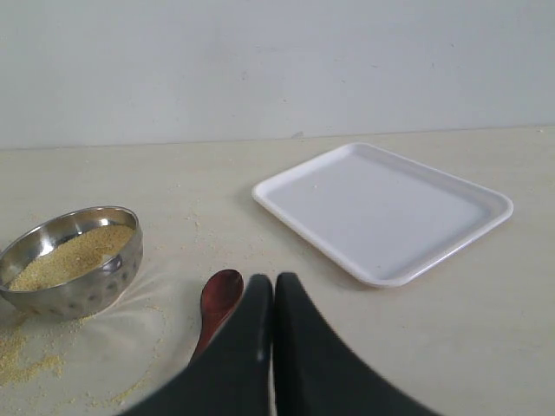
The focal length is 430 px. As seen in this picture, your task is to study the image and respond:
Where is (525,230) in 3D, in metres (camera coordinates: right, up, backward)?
(0.243, -0.040, -0.420)

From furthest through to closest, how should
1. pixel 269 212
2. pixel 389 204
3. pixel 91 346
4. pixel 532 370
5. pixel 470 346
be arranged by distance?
1. pixel 269 212
2. pixel 389 204
3. pixel 91 346
4. pixel 470 346
5. pixel 532 370

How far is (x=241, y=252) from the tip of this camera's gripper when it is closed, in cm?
35.4

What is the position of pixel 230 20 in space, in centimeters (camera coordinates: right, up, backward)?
(-6.7, 25.2, -63.8)

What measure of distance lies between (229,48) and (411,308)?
1.557 ft

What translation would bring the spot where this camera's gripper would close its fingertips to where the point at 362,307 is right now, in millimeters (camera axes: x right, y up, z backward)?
(76, -70, -253)

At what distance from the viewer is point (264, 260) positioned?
45.1 cm

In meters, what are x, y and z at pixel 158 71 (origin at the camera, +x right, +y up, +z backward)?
(-0.196, 0.198, -0.717)

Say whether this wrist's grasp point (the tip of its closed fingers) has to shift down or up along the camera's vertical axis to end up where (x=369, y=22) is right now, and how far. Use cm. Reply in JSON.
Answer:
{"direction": "up", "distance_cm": 26.1}

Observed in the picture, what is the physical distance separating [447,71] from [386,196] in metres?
0.21

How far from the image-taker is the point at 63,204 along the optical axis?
2.132 ft

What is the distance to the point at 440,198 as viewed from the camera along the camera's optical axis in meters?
0.49

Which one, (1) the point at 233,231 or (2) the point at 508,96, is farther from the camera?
(2) the point at 508,96

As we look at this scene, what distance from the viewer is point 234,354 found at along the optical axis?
0.251ft

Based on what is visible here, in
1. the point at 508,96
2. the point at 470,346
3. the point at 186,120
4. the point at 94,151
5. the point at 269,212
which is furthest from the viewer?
the point at 94,151

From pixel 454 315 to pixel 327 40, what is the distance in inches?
16.50

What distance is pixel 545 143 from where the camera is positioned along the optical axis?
1.826 ft

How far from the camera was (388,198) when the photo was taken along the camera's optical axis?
507 mm

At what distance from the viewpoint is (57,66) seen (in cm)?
76.5

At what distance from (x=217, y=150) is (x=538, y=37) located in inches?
19.11

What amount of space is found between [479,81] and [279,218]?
1.120 feet

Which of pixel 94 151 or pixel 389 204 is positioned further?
pixel 94 151

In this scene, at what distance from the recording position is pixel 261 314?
92 millimetres

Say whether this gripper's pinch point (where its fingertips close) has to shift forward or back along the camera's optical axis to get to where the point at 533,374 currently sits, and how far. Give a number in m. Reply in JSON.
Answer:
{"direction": "forward", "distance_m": 0.175}

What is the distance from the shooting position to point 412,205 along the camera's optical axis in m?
0.49

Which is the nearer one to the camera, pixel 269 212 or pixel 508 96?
pixel 269 212

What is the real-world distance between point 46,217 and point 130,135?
0.24 metres
